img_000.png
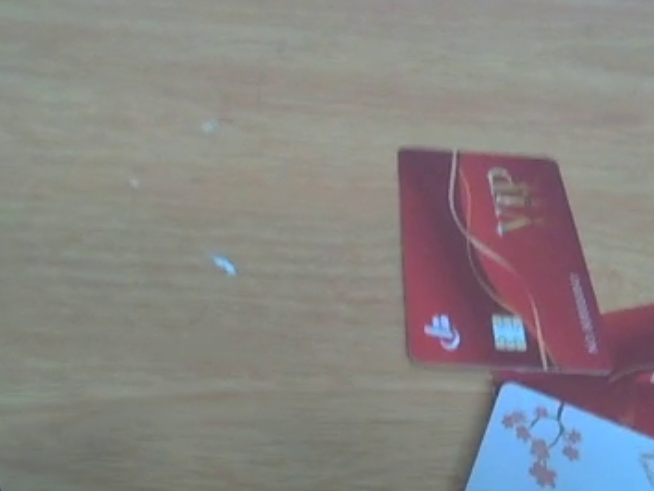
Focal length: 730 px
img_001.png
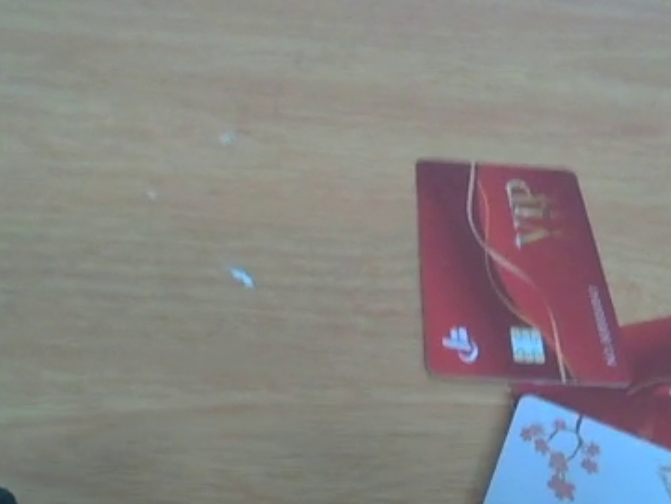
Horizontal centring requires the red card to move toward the left.
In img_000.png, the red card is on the right.
